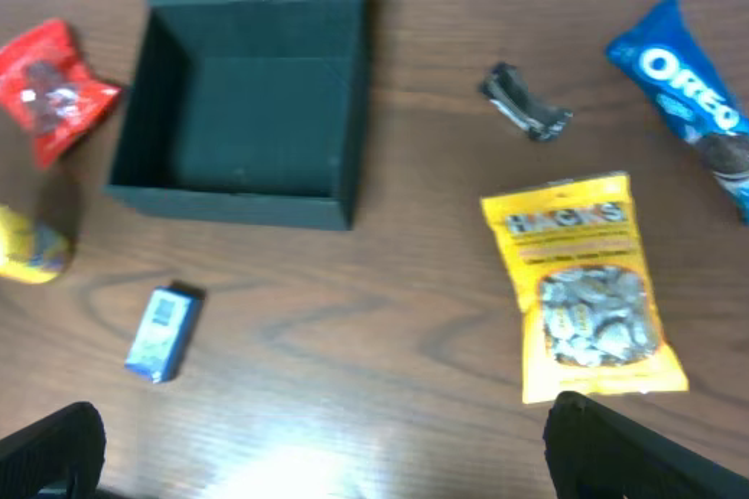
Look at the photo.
how far forward along the gripper's pointing direction is the Oreo packet seen at 655,52 relative to the finger tips
(in centimeters) No need to be exact. Spell it out.
Thirty-four centimetres.
how far forward along the gripper's pointing direction is the yellow packet seen at 598,351 relative to the finger tips
(in centimeters) No need to be exact. Spell it out.
Twenty-one centimetres.
The Oreo packet seen at 655,52, relative to the gripper: left side or right side?
Right.
Compute the lateral displacement of the yellow packet seen at 598,351 from the center of the fingertips. (in centimeters) No need to be exact. Spell it out.
Twenty centimetres to the right.
how much up/down does the arm need to go, in the gripper frame, to face the Oreo packet seen at 655,52 straight on
(in centimeters) No need to be exact. Spell it out.
Seven centimetres up.
